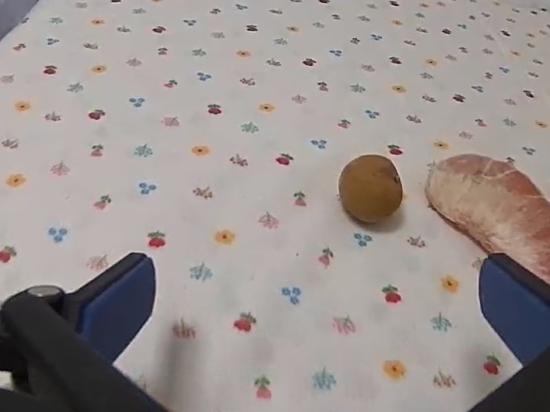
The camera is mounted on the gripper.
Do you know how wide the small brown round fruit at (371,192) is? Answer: 1.0 in
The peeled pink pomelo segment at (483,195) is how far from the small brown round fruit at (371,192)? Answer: 2.1 in
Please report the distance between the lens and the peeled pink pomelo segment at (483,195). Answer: 9.5 in
